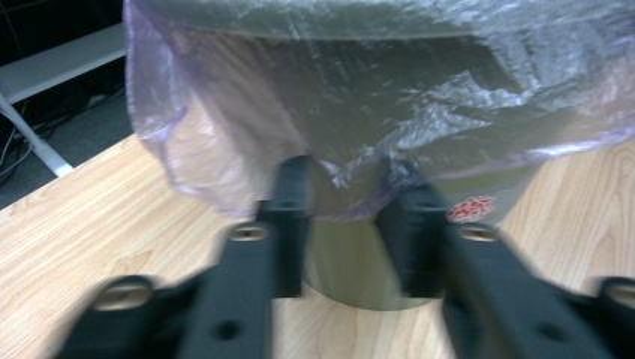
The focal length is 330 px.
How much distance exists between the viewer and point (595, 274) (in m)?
0.22

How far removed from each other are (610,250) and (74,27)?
215.5cm

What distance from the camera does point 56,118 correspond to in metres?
1.72

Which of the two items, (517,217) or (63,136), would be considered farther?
(63,136)

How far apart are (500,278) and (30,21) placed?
2.10m

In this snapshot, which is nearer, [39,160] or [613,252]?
[613,252]

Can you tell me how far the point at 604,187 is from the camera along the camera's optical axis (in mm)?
278

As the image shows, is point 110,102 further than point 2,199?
Yes

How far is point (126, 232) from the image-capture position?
29.0 cm

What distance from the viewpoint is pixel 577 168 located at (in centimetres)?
29.7

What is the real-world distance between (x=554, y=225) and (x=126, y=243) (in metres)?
0.36

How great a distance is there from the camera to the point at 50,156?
1470 mm

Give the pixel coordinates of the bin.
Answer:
(474,207)

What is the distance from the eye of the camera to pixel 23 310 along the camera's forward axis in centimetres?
24.4

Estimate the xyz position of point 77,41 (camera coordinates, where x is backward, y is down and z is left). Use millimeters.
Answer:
(-1566, -675, 1168)

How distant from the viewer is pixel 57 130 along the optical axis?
1.68m

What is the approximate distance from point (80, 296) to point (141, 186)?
12.1 cm

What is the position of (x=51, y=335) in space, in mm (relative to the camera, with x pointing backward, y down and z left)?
(-227, 110, 187)
